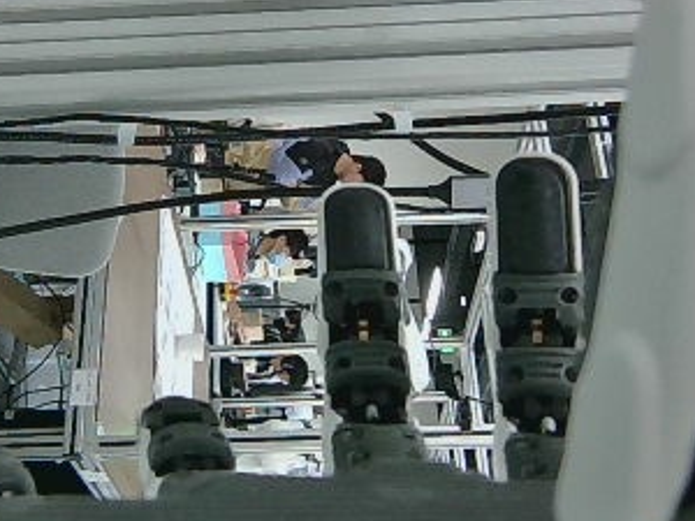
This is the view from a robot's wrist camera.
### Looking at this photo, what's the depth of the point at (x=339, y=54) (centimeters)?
47.1 cm

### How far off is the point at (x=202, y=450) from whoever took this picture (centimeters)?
22.8 cm

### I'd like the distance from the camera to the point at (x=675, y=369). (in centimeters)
6.9 cm

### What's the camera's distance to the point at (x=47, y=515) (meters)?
0.092 m

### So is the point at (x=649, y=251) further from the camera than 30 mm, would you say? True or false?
true

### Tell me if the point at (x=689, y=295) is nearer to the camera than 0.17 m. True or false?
true

